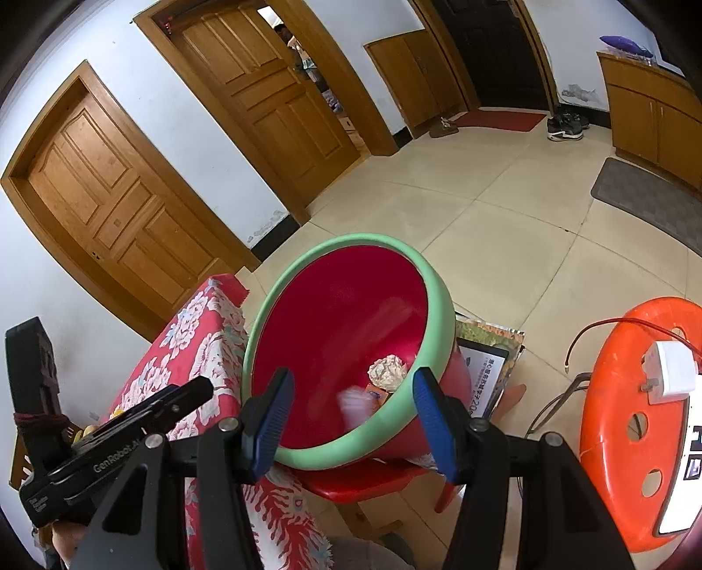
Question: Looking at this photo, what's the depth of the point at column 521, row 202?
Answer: Depth: 0.90 m.

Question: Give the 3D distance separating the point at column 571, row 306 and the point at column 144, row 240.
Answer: About 2.22 m.

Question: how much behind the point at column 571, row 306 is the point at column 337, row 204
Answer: The gap is 1.11 m.

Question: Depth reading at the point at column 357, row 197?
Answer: It's roughly 1.61 m from the lens.

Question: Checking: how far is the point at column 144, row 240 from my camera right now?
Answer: Depth: 1.38 m.

